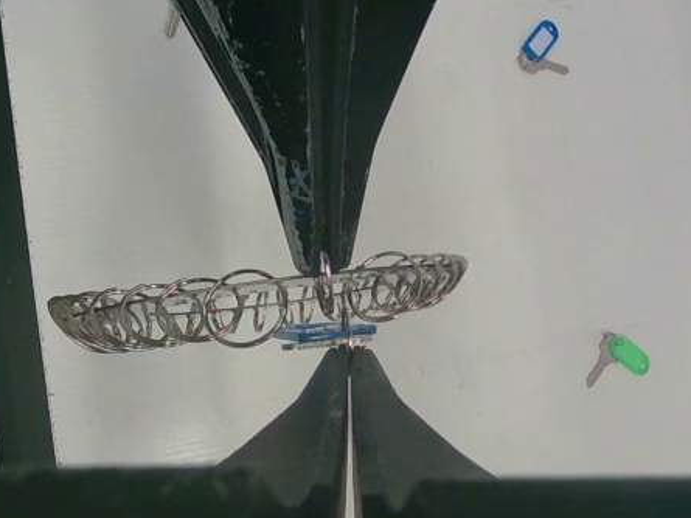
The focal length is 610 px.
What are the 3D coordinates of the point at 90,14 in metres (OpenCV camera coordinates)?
(-0.179, -0.172, 0.435)

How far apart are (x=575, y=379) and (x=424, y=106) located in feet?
0.882

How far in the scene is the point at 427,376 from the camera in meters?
0.477

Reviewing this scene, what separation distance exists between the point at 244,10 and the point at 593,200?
516 mm

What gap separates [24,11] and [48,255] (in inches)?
6.63

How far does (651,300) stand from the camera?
0.560m

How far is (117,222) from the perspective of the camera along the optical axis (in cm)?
42.0

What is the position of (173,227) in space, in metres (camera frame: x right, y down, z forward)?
(-0.122, -0.022, 0.432)

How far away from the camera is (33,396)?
38.9 centimetres

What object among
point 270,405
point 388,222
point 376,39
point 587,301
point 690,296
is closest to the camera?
point 376,39

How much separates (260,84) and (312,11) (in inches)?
0.64

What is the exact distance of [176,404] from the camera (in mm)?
414

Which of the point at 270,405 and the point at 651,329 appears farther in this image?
the point at 651,329

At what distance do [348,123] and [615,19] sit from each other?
578 millimetres

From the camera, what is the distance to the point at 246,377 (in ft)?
1.415

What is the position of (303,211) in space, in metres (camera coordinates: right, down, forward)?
(-0.009, -0.010, 0.135)

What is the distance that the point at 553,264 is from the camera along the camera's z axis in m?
0.531

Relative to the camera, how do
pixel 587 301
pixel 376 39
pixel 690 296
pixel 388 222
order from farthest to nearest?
pixel 690 296, pixel 587 301, pixel 388 222, pixel 376 39

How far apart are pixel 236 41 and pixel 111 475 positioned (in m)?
0.085

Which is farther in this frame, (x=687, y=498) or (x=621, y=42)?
(x=621, y=42)

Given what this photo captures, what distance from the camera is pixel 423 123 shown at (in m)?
0.508

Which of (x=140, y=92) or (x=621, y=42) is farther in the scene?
(x=621, y=42)

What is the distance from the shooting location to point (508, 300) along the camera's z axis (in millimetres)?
510
